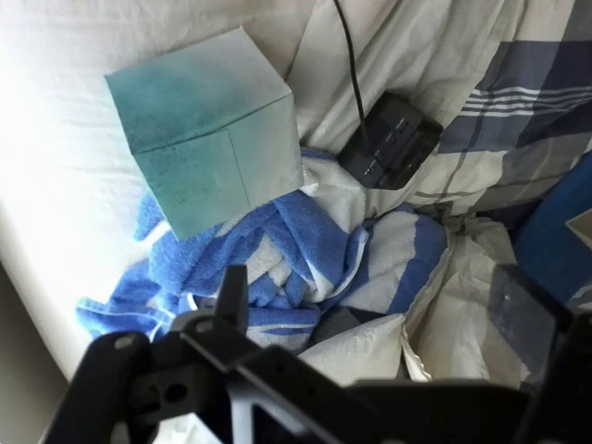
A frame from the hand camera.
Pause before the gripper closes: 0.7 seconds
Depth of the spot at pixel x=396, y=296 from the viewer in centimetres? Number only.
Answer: 65.8
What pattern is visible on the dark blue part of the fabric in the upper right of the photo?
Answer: The dark blue part of the fabric bears thin white stripes.
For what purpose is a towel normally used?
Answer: Drying the body or hands
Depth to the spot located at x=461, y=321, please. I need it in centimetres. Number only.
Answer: 59.1
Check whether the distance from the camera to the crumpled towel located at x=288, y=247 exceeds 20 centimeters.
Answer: yes
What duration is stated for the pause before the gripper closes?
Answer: The stated pause before the gripper closes is 0.7 seconds.
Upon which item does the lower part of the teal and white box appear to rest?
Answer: The lower part of the box appears to rest on a crumpled blue and white towel.
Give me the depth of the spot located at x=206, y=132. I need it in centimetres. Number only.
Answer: 31.8
